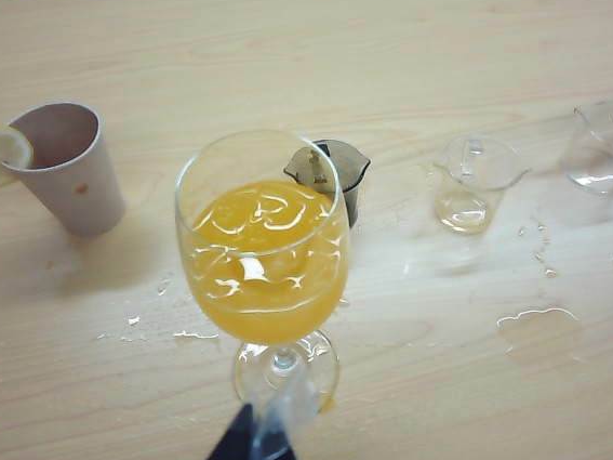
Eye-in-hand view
Euclidean distance pixel (595,421) to the goblet at pixel (264,248): 27 centimeters.
measured depth of pixel (159,258): 41 centimeters.
sensor-to-paper cup distance: 35 centimeters.
estimated 3D distance, pixel (612,90) to pixel (121,267): 52 centimeters.
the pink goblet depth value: Not in this picture.
